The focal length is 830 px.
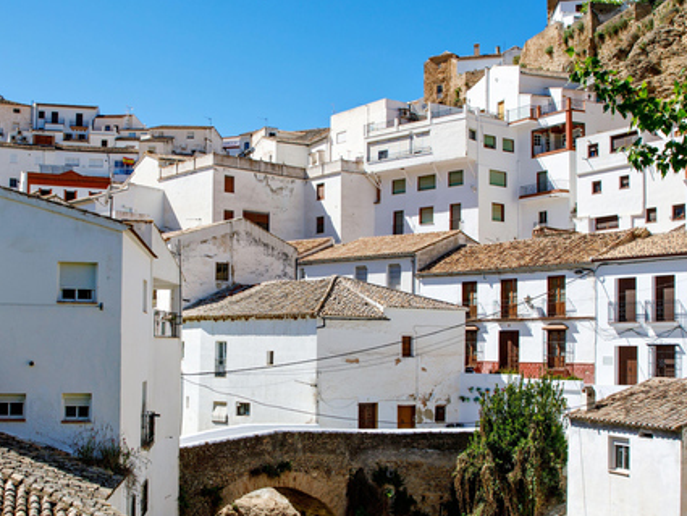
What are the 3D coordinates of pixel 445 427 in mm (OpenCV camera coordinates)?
(3333, 5613, 27431)

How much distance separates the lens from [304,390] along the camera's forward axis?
2671 centimetres

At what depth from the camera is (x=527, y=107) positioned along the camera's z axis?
46.8 meters

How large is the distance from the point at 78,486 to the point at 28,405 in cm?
368

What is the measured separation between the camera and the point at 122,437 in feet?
50.4

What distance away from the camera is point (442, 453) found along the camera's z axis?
81.2ft

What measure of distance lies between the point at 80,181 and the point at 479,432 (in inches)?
1340

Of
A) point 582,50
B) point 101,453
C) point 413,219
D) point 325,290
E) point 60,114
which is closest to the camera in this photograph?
point 101,453

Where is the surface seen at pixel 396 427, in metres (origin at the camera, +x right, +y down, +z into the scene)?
(1.78, 5.74, 27.91)

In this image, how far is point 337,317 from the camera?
26.7 meters

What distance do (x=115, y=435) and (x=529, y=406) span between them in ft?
41.3

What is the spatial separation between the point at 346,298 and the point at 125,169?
34368 millimetres

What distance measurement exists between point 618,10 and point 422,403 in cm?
3810

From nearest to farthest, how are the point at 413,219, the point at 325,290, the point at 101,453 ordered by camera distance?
the point at 101,453 < the point at 325,290 < the point at 413,219

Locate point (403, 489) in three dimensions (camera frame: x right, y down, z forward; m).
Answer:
(1.76, 6.85, 24.38)

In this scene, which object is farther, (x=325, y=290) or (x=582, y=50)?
(x=582, y=50)

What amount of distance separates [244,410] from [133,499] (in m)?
12.8

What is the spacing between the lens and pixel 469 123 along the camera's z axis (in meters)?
42.1

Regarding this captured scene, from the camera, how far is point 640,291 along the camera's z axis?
29019mm

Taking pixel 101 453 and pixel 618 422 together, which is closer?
pixel 101 453

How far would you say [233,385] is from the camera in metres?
28.7

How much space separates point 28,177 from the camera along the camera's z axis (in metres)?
48.2

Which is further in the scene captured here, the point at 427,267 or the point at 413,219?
the point at 413,219
